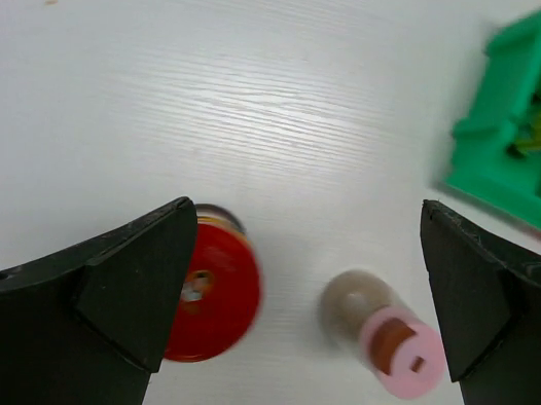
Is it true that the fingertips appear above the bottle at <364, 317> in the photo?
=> yes
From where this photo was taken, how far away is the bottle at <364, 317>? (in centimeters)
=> 28.0
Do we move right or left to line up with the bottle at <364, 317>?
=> right
